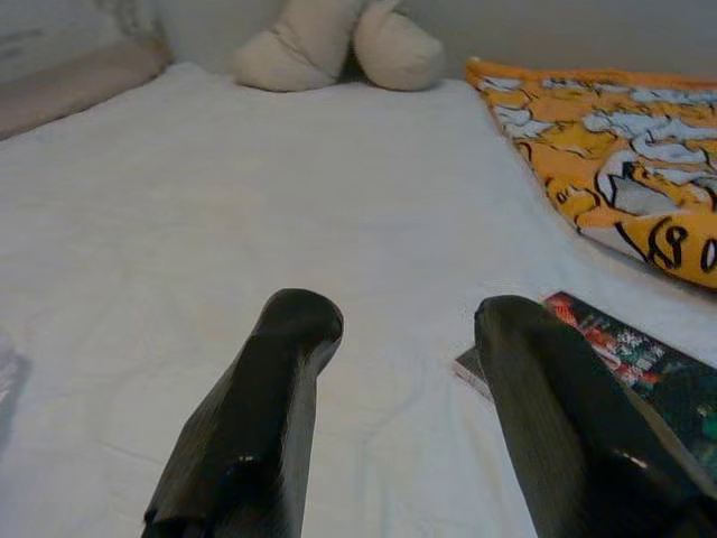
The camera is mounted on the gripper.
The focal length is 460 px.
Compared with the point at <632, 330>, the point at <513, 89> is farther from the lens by 0.62 m.
